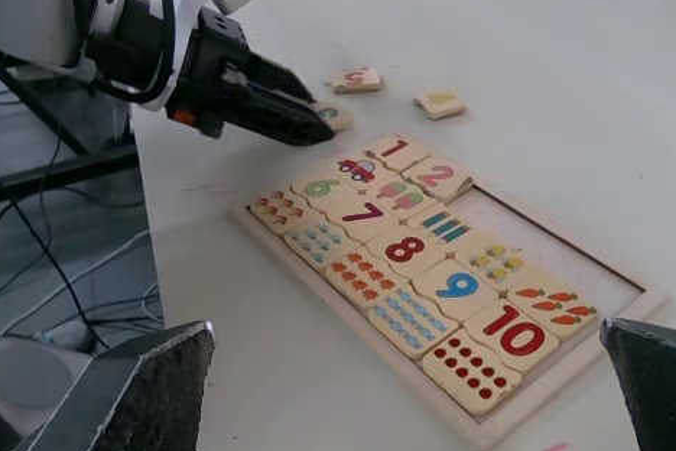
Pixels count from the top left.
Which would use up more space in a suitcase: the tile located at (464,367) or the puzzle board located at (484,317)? The puzzle board
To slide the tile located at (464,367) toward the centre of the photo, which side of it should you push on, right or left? Right
